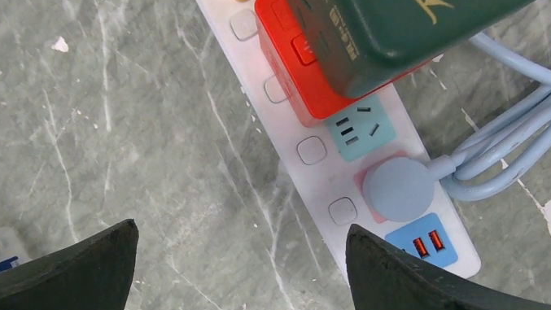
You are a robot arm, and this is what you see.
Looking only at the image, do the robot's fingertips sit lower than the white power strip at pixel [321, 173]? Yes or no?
yes

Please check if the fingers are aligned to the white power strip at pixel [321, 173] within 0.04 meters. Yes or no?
no

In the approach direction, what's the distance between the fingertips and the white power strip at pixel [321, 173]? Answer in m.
0.061

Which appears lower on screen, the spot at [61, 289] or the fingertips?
the spot at [61, 289]

